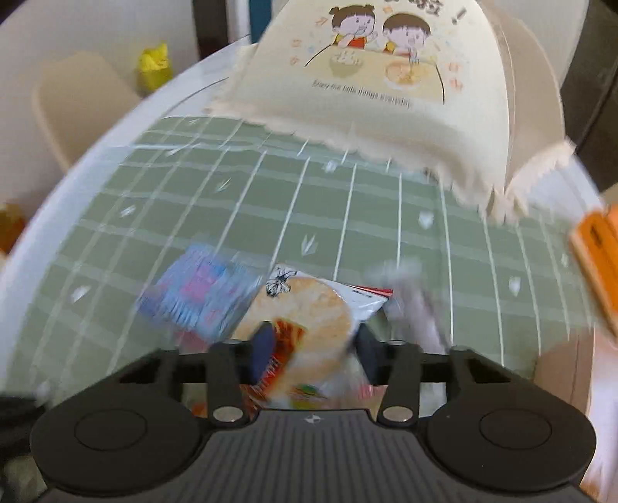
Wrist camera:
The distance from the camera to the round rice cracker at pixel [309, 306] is 13 cm.
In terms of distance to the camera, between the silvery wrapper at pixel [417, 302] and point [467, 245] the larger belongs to point [467, 245].
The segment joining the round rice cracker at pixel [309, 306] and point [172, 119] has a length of 37 cm.
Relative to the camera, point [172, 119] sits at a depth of 35 cm.
